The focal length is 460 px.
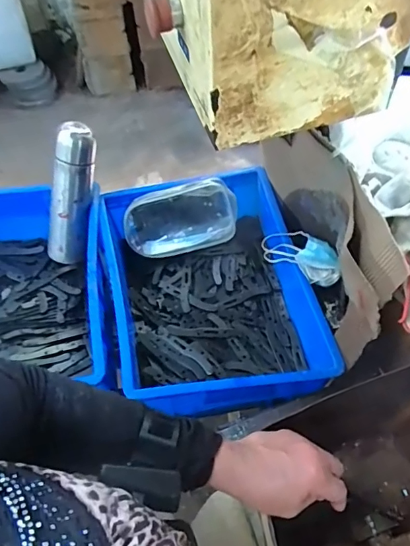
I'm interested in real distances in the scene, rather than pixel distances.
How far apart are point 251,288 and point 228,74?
1.459ft

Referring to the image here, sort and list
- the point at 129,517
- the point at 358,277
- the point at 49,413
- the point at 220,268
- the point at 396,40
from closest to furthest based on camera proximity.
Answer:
the point at 129,517 < the point at 49,413 < the point at 396,40 < the point at 358,277 < the point at 220,268

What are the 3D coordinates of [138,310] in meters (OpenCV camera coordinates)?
(-0.111, 0.065, 0.782)

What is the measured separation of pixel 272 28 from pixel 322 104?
0.352 feet

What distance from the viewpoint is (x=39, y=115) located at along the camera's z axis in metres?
2.081

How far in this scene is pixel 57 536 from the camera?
0.237 metres

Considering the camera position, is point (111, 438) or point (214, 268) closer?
point (111, 438)

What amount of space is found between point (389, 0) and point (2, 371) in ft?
1.466

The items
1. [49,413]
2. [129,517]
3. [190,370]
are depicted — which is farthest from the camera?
[190,370]

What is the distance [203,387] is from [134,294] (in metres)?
0.248

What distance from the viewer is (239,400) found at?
2.104ft

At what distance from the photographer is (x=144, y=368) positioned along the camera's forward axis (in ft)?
2.366

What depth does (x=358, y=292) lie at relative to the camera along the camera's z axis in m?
0.548

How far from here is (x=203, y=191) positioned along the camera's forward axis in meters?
0.809

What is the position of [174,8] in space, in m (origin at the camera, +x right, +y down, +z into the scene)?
(-0.028, -0.249, 0.465)

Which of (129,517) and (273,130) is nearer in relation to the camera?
(129,517)

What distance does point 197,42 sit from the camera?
43.6 centimetres

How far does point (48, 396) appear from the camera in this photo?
1.279 feet

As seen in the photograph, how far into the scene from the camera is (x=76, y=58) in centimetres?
195.0

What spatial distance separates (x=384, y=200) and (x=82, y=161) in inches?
18.16

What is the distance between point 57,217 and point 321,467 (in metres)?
0.587

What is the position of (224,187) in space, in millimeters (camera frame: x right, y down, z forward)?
(34, -145, 813)

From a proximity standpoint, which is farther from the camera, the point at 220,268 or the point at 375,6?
the point at 220,268
